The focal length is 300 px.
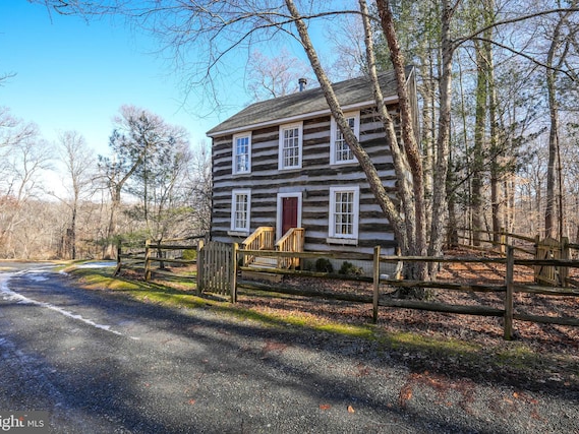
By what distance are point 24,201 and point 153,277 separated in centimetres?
3264

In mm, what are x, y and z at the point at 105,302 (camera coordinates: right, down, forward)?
(-4458, 2075, 7468)

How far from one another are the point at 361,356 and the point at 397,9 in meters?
8.39

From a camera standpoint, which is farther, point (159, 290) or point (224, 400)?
point (159, 290)

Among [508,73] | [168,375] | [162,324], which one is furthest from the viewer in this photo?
[508,73]

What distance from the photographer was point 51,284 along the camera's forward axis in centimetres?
1045

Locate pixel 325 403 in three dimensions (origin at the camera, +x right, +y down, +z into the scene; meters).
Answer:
(0.36, 1.88, 3.00)

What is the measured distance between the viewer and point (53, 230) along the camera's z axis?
41682mm

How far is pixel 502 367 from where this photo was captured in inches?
141

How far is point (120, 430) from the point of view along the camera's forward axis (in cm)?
266

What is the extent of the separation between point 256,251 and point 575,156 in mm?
25019

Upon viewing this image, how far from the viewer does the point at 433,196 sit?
266 inches

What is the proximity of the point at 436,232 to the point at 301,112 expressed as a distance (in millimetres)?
7505

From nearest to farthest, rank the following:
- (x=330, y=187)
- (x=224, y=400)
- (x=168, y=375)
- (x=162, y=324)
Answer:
(x=224, y=400) < (x=168, y=375) < (x=162, y=324) < (x=330, y=187)

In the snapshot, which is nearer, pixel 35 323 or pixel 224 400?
pixel 224 400

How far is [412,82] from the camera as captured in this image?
1240cm

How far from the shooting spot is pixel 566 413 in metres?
2.70

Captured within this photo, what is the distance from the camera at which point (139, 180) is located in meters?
24.2

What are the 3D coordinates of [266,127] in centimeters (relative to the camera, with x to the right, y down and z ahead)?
(-101, -396, 1323)

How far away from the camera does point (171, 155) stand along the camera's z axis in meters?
24.7

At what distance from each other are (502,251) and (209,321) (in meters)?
13.7

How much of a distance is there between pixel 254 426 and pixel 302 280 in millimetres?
7334
